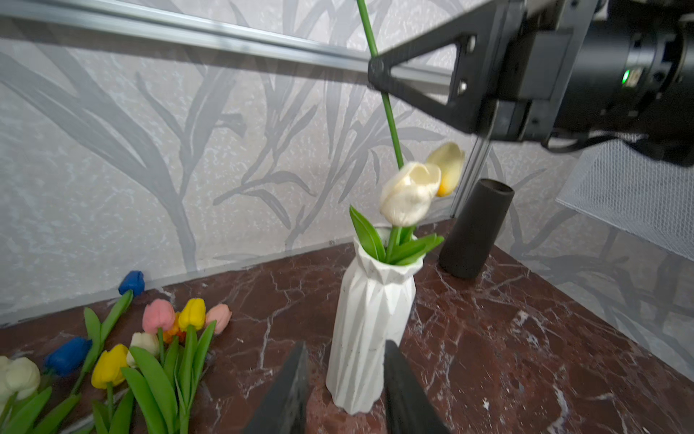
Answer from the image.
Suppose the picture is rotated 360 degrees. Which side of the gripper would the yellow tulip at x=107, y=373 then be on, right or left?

Left.

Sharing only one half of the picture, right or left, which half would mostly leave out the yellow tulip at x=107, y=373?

Right.

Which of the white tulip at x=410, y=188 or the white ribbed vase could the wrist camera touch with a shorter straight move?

The white tulip.

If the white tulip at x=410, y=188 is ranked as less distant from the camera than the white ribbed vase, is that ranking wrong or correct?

Correct.

